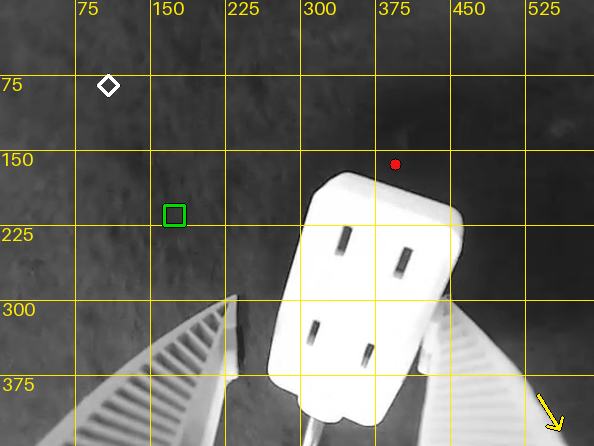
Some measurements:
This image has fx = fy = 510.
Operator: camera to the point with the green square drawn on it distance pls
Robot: 0.143 meters
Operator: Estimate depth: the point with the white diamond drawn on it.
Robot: 0.141 meters
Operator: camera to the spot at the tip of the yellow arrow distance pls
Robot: 0.125 meters
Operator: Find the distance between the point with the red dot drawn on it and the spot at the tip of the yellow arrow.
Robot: 0.075 meters
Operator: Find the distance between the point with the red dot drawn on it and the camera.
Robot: 0.124 meters
